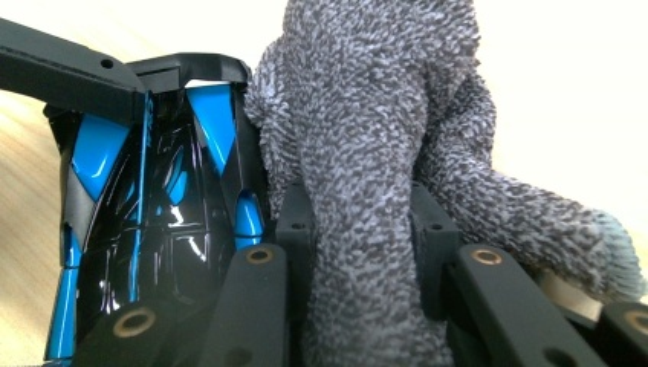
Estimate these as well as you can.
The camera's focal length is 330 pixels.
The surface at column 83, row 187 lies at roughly 10 cm from the camera.
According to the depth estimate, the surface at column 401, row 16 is 7 cm from the camera.
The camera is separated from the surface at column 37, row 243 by 12 cm.
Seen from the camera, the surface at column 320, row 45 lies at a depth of 8 cm.
